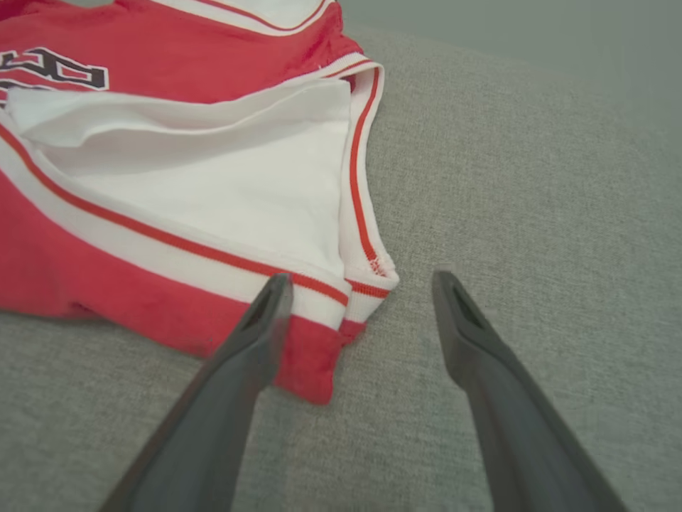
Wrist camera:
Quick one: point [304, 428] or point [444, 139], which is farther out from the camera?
Point [444, 139]
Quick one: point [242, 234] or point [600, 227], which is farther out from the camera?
Point [600, 227]
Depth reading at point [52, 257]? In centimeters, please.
11.6 centimeters
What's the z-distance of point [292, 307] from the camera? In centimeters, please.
11.1 centimeters
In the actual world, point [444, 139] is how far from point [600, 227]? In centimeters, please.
9.4 centimeters
